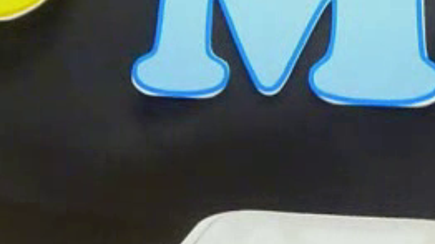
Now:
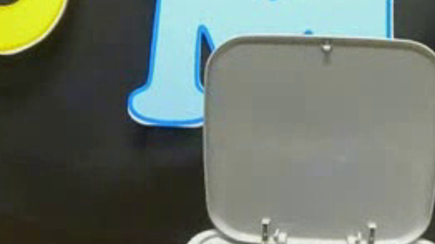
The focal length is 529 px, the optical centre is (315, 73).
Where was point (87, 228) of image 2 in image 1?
[86, 208]
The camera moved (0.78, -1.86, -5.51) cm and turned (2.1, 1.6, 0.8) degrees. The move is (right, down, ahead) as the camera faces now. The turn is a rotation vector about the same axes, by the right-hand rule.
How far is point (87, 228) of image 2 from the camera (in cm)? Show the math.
Same point in image 1: (86, 208)
Lens distortion: too large to triangulate
Depth by eye ≈ 65.6 cm
